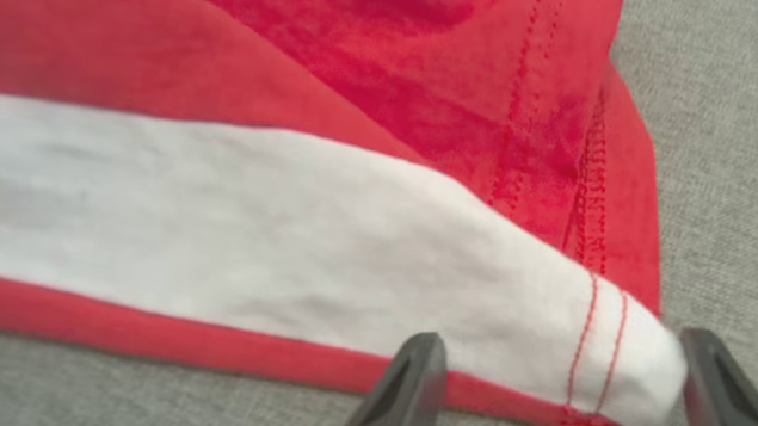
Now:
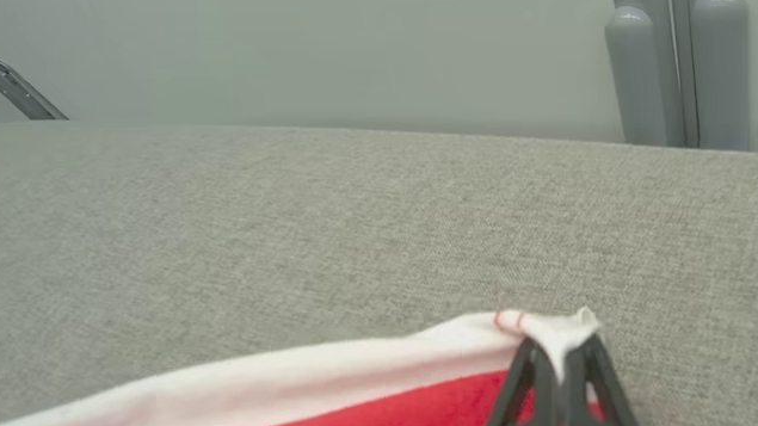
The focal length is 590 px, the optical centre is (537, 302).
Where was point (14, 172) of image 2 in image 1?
out of view
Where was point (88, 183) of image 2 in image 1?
out of view
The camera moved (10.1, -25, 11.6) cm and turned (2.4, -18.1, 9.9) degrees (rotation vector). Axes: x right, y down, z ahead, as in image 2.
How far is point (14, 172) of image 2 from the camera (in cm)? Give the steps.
Match in image 1: out of view, so can't triangulate
Depth ≈ 29.1 cm
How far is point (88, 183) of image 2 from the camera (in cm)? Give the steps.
Match in image 1: out of view, so can't triangulate
Depth ≈ 26.5 cm
